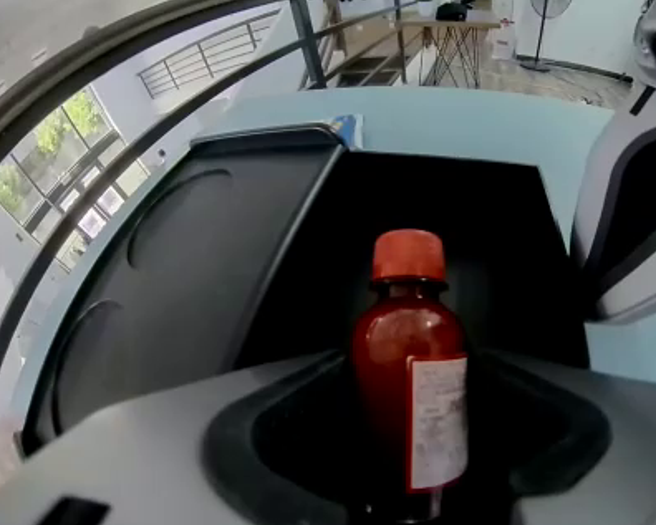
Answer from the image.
Prompt: Please tell me the depth of pixel (439, 322) as seen from the camera. Measure in millimeters.
Response: 79 mm.

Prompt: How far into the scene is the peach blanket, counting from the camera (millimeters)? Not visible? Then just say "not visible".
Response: not visible

Prompt: camera to the small bottle distance pls
Measure in millimeters. Not visible? Then just say "not visible".
Response: 72 mm.

